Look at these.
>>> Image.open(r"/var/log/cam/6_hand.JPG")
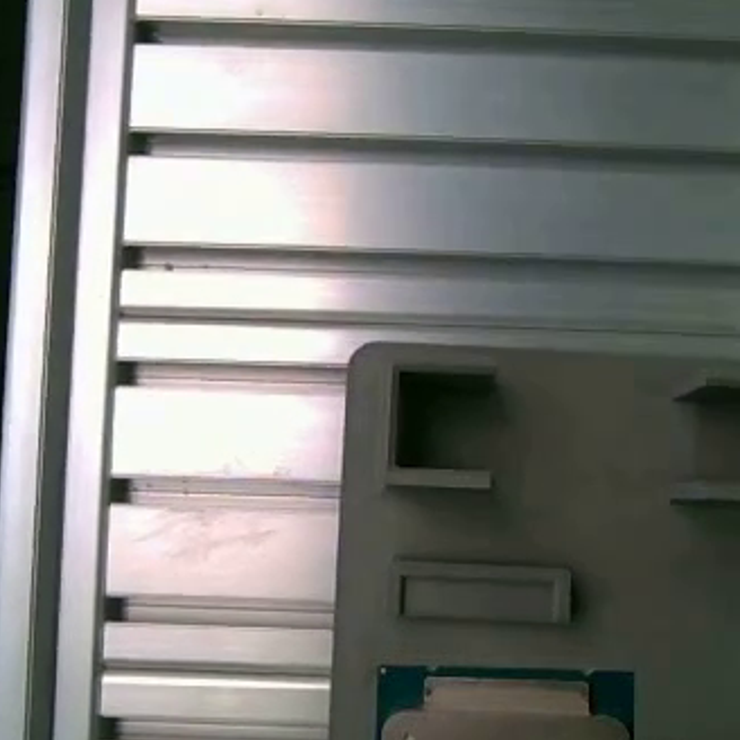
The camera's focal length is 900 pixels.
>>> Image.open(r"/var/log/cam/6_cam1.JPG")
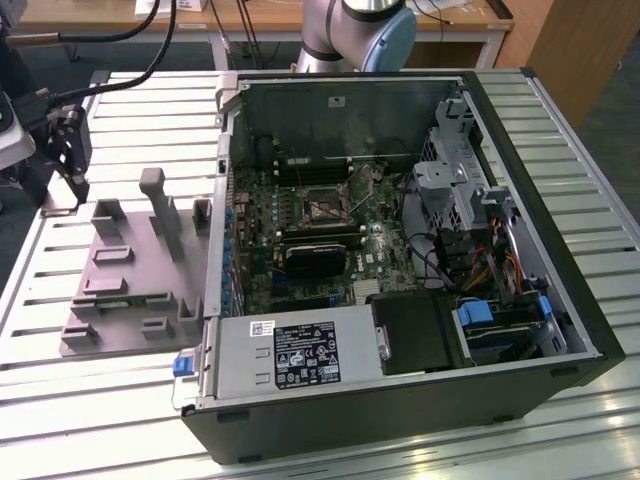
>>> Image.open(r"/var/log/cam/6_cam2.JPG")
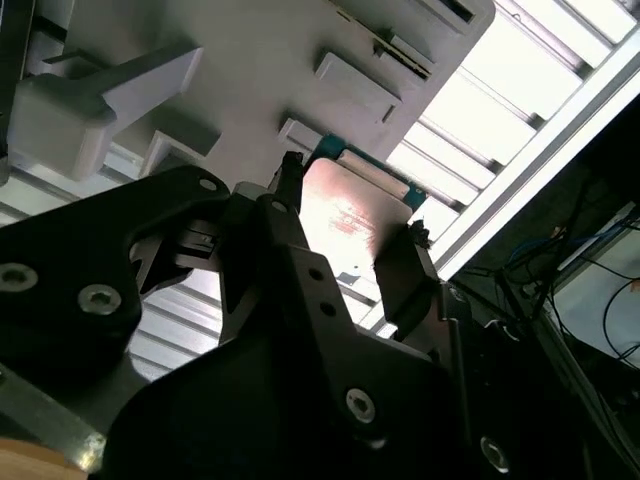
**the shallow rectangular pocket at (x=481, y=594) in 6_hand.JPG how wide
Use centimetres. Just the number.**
1.8

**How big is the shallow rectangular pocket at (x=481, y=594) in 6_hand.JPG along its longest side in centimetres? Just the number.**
5.5

